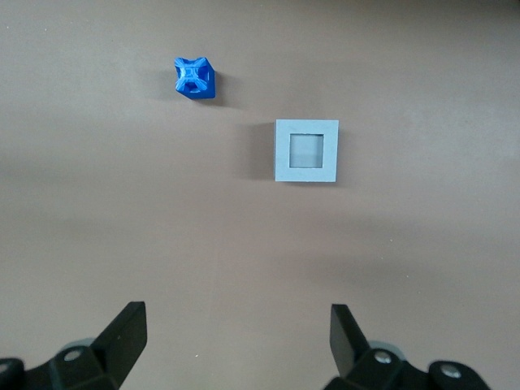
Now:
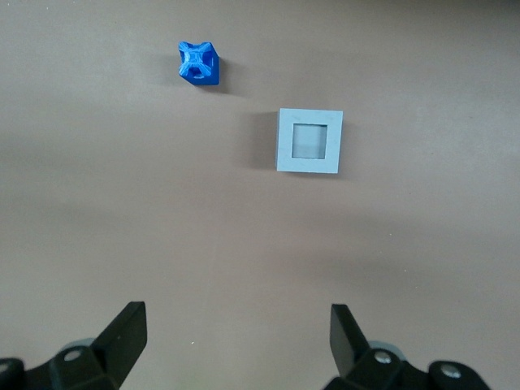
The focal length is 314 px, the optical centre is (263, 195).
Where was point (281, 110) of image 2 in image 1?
[277, 121]
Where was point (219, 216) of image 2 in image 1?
[220, 227]
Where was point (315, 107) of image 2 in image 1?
[311, 117]
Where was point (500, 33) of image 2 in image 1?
[491, 39]
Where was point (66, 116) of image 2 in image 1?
[65, 133]
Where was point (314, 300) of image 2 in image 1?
[317, 308]
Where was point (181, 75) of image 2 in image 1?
[178, 90]
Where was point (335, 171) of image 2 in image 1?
[333, 179]
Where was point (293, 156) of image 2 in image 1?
[291, 166]
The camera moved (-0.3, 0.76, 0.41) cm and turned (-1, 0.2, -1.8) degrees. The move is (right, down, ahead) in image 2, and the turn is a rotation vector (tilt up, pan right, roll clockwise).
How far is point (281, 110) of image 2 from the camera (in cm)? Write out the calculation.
Same point in image 1: (277, 121)
Lens distortion: small
Without the rotation = (277, 121) rotated by (1, -0.2, 1.8) degrees = (278, 116)
Shift in y = 116 − 110 = 6 px, too small to triangulate
Depth ≈ 43.7 cm
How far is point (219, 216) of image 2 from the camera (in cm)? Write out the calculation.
Same point in image 1: (220, 227)
Lens distortion: small
Without the rotation = (220, 227) rotated by (1, -0.2, 1.8) degrees = (218, 220)
Shift in y = 220 − 216 = 4 px, too small to triangulate
Depth ≈ 55.0 cm
